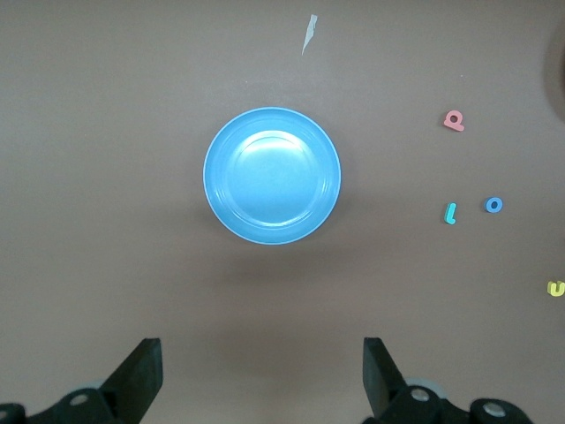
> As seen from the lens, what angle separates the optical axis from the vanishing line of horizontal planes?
79 deg
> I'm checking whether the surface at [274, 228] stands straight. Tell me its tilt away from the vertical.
60 deg
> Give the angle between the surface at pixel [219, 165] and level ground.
25 deg
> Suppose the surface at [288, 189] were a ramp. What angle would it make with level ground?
2 deg
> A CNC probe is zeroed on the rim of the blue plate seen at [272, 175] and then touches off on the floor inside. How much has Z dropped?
0.7 inches
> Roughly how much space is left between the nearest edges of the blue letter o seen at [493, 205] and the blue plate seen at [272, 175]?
9.1 inches
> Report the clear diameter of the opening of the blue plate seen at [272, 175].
7.3 inches
